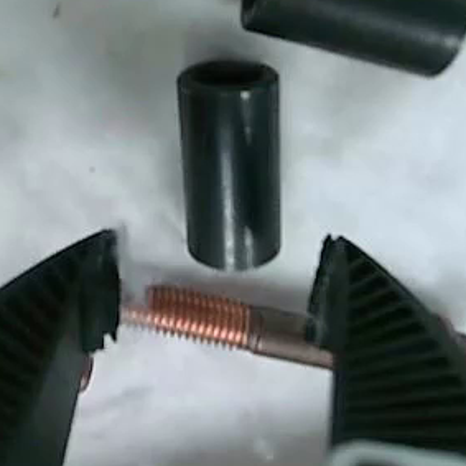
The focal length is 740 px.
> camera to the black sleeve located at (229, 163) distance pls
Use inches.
5.0
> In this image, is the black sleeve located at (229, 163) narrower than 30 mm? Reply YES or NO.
YES.
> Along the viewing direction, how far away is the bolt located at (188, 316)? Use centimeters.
14.7
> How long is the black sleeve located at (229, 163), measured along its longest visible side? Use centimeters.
3.8
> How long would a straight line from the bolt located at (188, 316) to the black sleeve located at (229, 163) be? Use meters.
0.037
